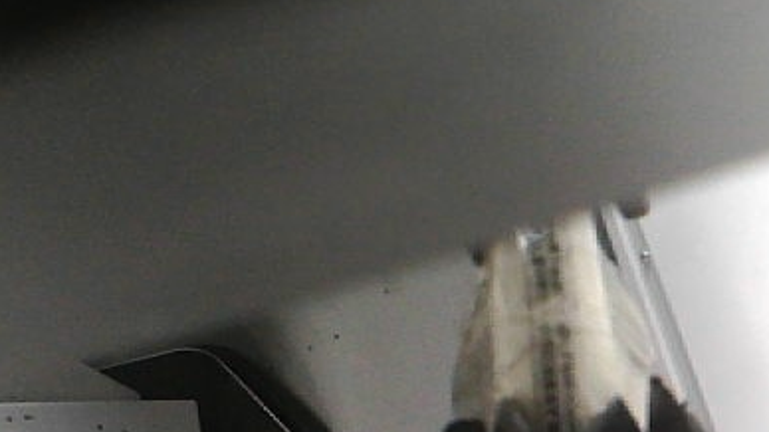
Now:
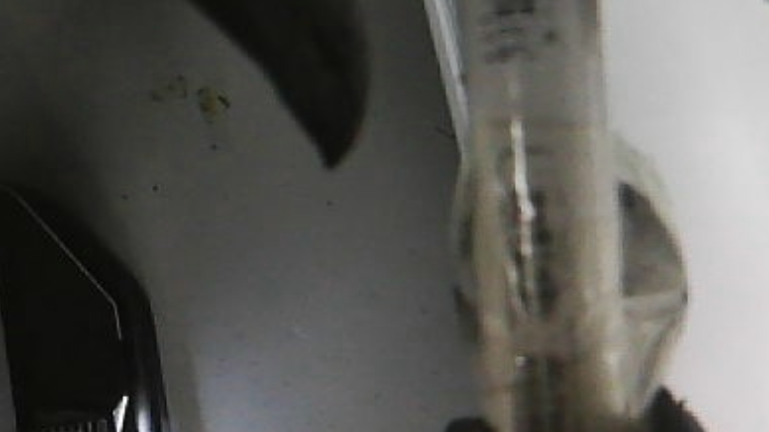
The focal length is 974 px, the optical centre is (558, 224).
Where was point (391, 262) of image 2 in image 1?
hidden
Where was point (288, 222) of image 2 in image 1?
hidden
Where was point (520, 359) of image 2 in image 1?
moved
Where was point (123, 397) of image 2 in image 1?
out of view
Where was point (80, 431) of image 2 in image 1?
out of view
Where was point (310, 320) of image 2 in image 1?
out of view
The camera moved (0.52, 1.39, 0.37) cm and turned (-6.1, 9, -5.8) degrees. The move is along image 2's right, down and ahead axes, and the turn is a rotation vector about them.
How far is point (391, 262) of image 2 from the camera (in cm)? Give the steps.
Same point in image 1: hidden, so can't triangulate
Estimated depth: about 102.9 cm
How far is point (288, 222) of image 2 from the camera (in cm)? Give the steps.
Same point in image 1: hidden, so can't triangulate
Estimated depth: about 101.4 cm
